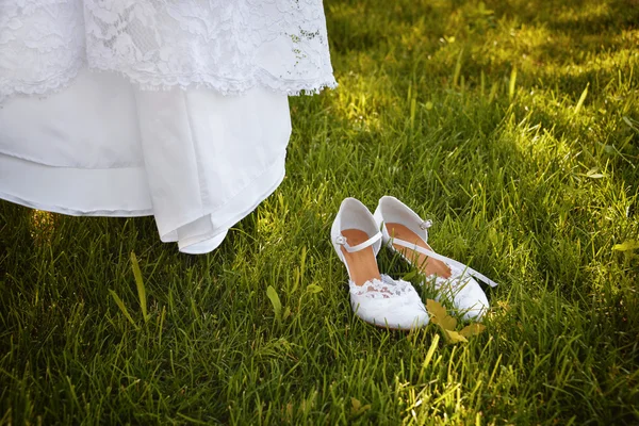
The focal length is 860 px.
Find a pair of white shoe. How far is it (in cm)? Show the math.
Position in the image: (415, 249)
Edges: (334, 219), (477, 320)
Apparent size = sqrt((477 - 334)^2 + (320 - 219)^2) = 175 px
Real size ≈ 21.6 cm
Depth = focal length * real size / apparent size = 860 * 21.6 / 175 = 106.1 cm
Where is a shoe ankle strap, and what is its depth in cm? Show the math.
Position in the image: (444, 260)
Edges: (391, 239), (496, 283)
Apparent size = sqrt((496 - 391)^2 + (283 - 239)^2) = 114 px
Real size ≈ 14.4 cm
Depth = focal length * real size / apparent size = 860 * 14.4 / 114 = 108.6 cm
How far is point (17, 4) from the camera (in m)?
0.885
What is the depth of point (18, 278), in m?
1.037
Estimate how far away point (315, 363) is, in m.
0.939
